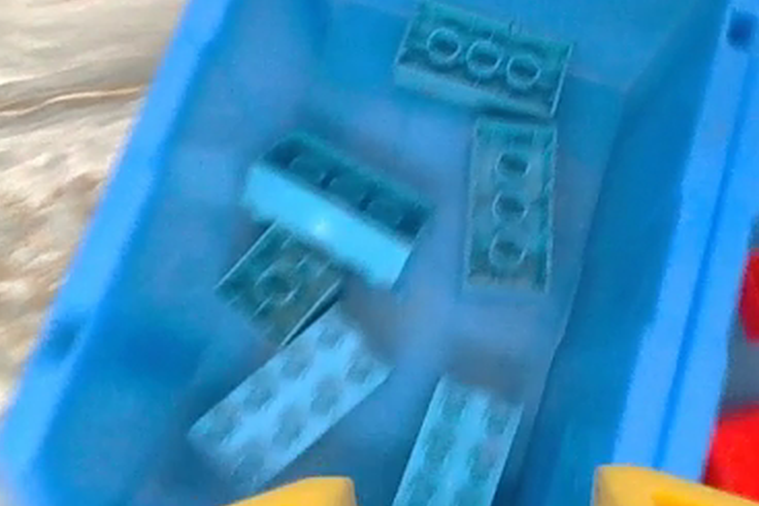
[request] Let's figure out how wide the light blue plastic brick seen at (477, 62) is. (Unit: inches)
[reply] ~1.3 inches
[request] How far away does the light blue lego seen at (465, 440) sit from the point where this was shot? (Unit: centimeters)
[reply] ~27.9 centimeters
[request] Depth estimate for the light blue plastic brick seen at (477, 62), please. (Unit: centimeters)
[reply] ~31.5 centimeters
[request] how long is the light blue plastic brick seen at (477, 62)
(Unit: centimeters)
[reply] ~6.4 centimeters
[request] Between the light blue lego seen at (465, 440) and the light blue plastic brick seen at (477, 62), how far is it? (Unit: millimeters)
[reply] ~142 millimeters
